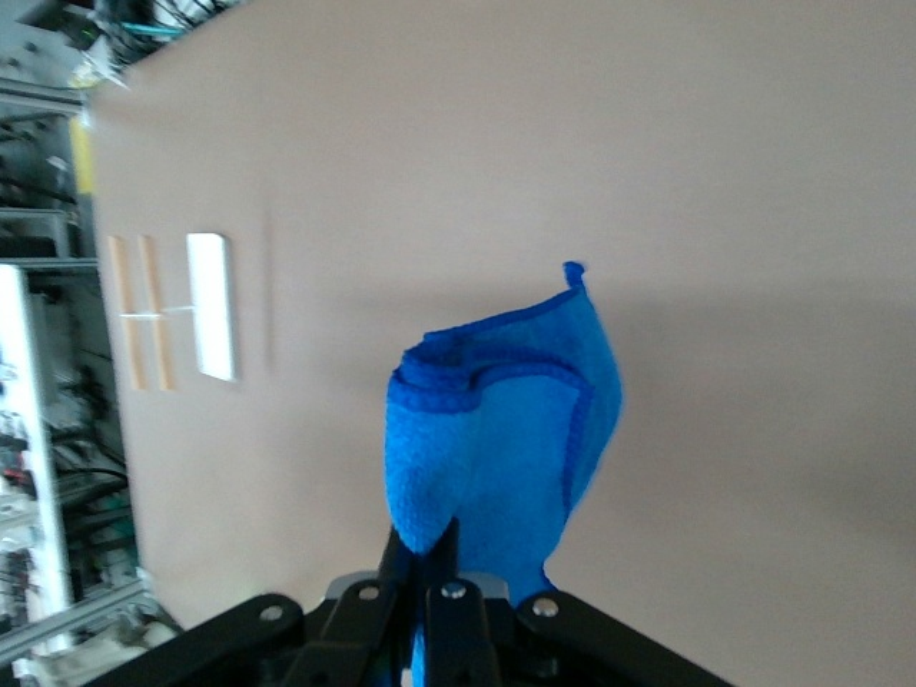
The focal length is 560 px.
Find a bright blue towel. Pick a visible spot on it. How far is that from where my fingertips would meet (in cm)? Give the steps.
Where the fingertips would meet: at (425, 547), depth ≈ 16.4 cm
Bright blue towel: at (504, 404), depth ≈ 14.9 cm
Forward = object depth − fingertip depth = 14.9 − 16.4 = -1.5 cm
Right of the fingertips ≈ 2.2 cm
Down from the fingertips ≈ -4.4 cm
Straight-line distance = √(forward² + right² + down²) = √((-1.5)² + 2.2² + (-4.4)²) = 5.1 cm
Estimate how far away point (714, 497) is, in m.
0.424
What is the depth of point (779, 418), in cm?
38.7
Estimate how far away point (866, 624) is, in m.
0.369
